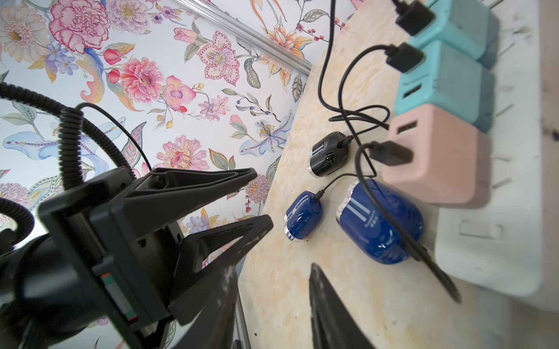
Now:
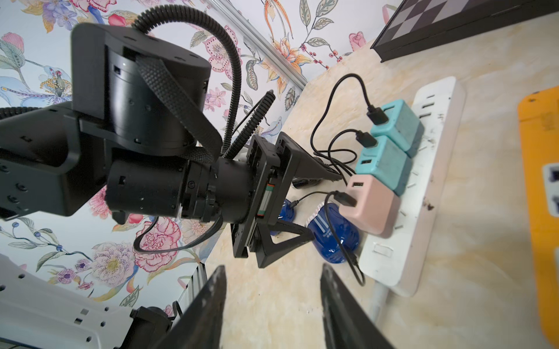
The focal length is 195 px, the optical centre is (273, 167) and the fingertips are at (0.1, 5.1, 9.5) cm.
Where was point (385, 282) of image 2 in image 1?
[505, 289]
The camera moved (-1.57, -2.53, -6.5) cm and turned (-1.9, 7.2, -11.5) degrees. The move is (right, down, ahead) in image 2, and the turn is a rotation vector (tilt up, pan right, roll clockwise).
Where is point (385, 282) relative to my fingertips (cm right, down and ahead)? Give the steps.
Match in image 1: (505, 289)
Lens distortion: small
Corrected for the turn = (505, 289) rotated by (1.9, -7.2, 11.5) degrees = (426, 302)
Disparity in x = 426 - 385 = 41 px
Pixels from centre = 426 - 273 = 153 px
Depth = (focal length * move right - pixels from centre * move ahead) / disparity = (195 * (-1.57) - 153 * (-6.5)) / 41 = (-306.15 - (-994.5)) / 41 = 688.35 / 41 = 16.8 cm
Right of the camera ~ 9.7 cm
Down from the camera ~ 9.3 cm
From the fingertips = (right, down, depth) - fingertips = (9.7, 9.3, 16.8) - (0.1, 5.1, 9.5) = (9.6, 4.2, 7.3) cm
If I closed now, would that point be between the fingertips? no
